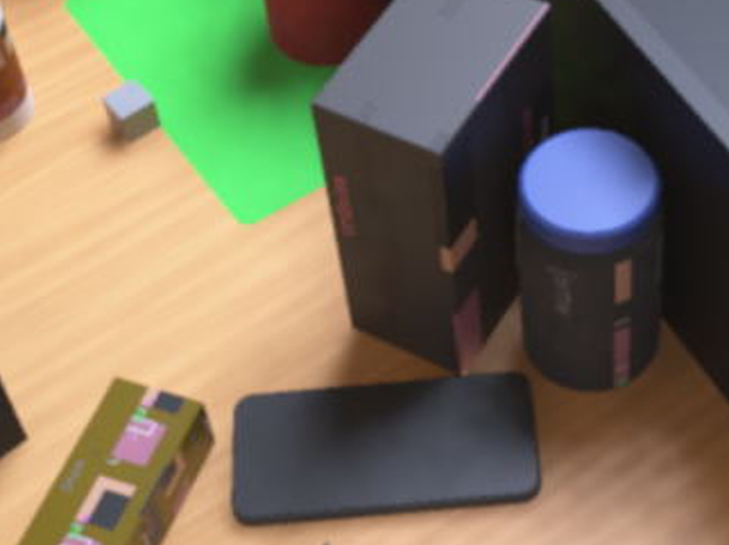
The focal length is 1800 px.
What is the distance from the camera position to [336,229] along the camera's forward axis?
83.1cm

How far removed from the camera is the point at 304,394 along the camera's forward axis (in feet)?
2.840

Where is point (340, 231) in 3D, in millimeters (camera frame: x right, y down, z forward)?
(-11, -19, 830)

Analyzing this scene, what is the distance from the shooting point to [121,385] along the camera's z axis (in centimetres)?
84.6

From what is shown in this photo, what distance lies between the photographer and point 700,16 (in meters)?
0.994

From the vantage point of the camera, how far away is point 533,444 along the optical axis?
2.743 feet

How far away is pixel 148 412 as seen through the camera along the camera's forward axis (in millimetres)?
835

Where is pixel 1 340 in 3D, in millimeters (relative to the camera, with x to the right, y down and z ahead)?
(-180, 33, 913)

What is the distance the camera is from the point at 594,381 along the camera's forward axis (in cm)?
84.4

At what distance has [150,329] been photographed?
0.908 metres

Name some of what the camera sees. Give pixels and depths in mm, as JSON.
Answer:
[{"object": "phone", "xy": [383, 448], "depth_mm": 843}]
